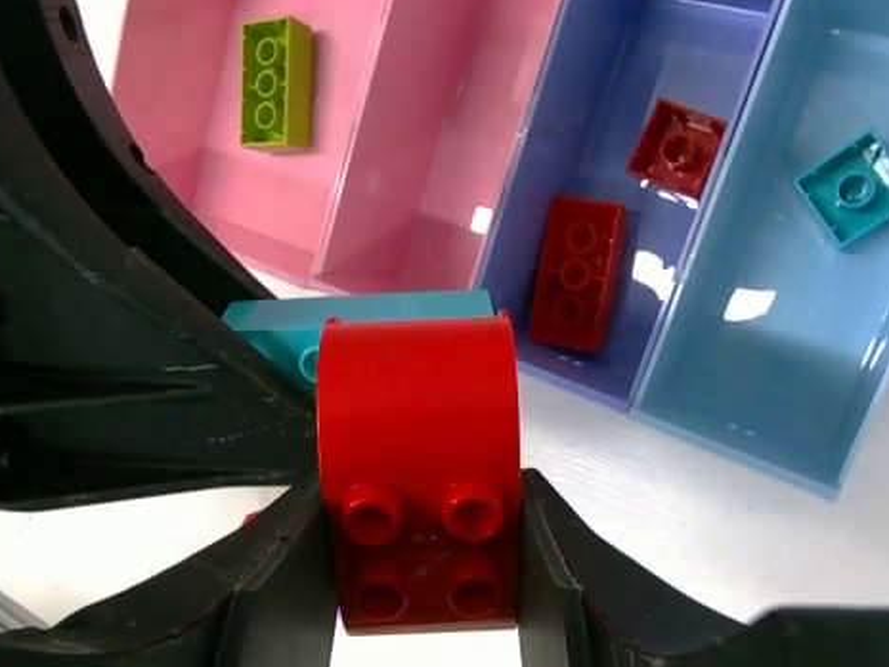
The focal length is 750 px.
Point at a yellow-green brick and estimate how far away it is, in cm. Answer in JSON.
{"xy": [278, 46], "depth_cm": 38.1}
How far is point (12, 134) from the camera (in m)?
0.136
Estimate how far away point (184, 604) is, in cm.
8.0
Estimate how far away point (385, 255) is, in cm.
36.6
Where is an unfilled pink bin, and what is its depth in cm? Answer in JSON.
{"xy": [431, 23], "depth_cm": 32.7}
